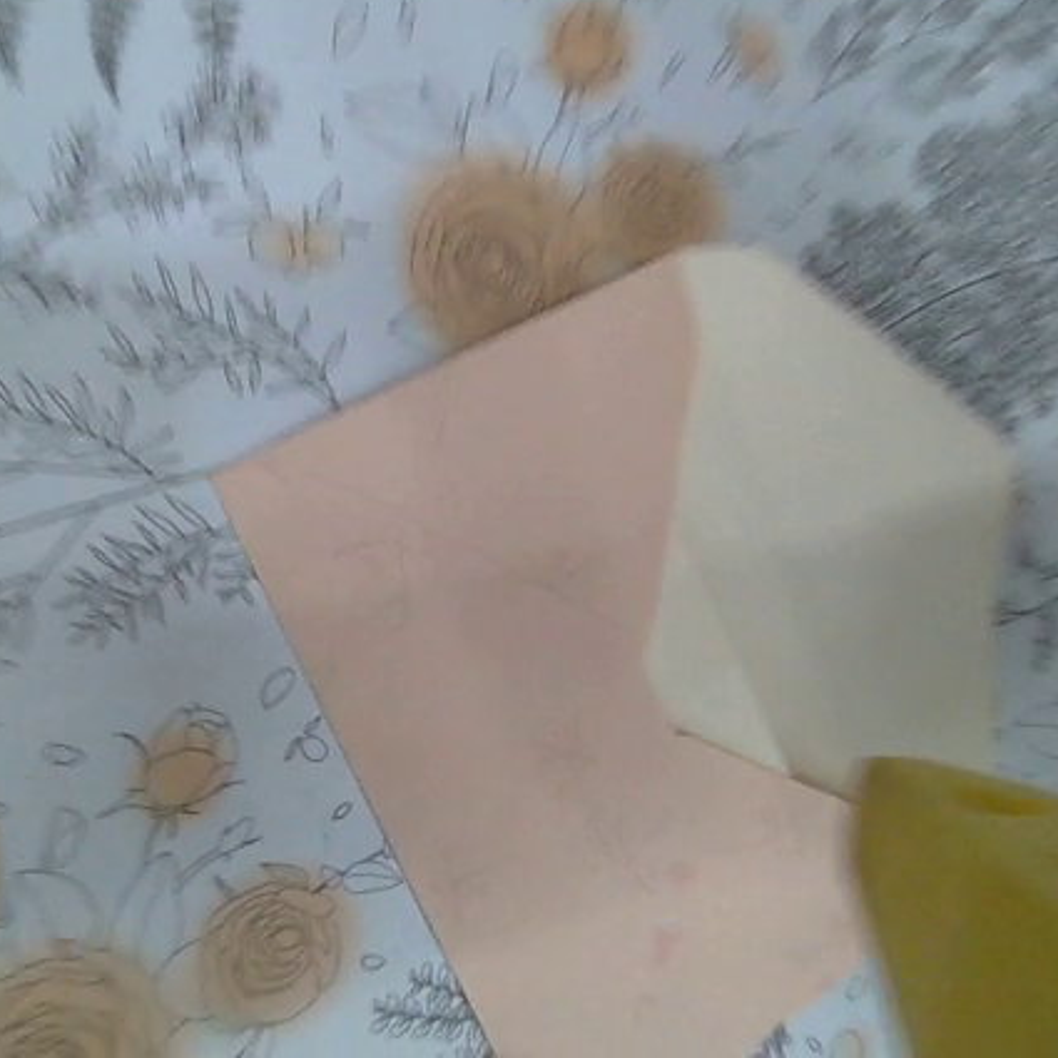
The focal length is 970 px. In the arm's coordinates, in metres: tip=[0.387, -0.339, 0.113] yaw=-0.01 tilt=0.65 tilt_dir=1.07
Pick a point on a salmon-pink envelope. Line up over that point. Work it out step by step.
Salmon-pink envelope: pixel (628, 884)
Spot straight below the gripper: (239, 699)
Gap right in the image ≈ 0.081 m
Gap up in the image ≈ -0.042 m
Image right, in the arm's axes = (cos(yaw), sin(yaw)) = (cos(-0.01), sin(-0.01)) = (1.000, -0.010)
Image up, in the arm's axes = (-sin(yaw), cos(yaw)) = (0.010, 1.000)
Move = gap right × image right + gap up × image up = 0.081 × (1.000, -0.010) + (-0.042) × (0.010, 1.000) = (0.081, -0.043) m
Goal = tip + move = (0.387, -0.339) + (0.081, -0.043) = (0.468, -0.382) m
Length of the move = √(0.081² + (-0.043)²) = 0.092 m
Lined up already (within 0.02 m)? 0.092 ≥ 0.02, so no
